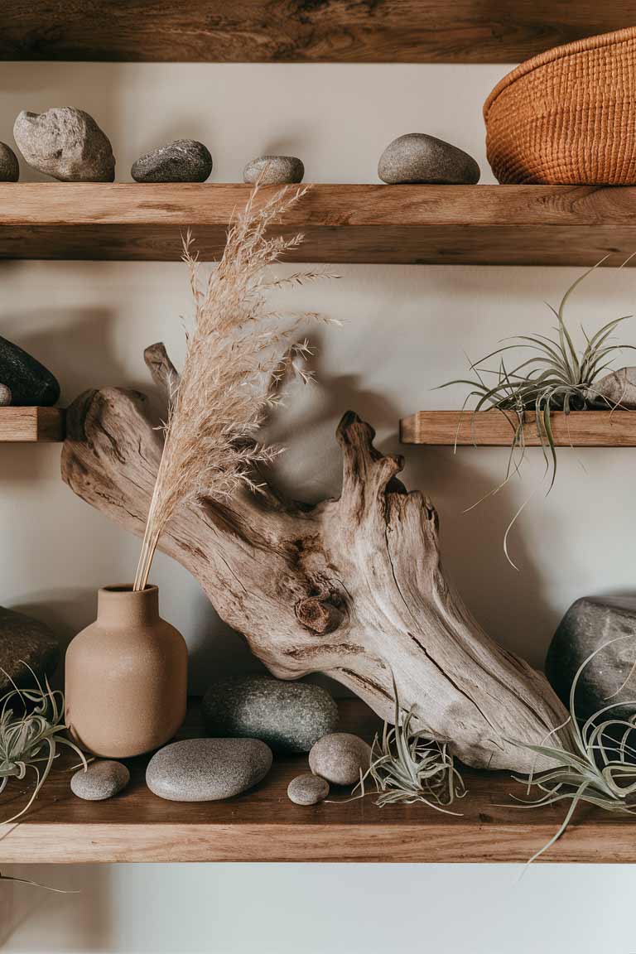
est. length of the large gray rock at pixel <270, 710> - 14.1 cm.
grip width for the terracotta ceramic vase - 11.8 cm.
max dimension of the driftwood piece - 62.8 cm.
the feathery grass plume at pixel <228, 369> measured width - 11.6 cm.
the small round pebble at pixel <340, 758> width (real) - 5.9 cm.
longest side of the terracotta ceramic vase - 16.9 cm.
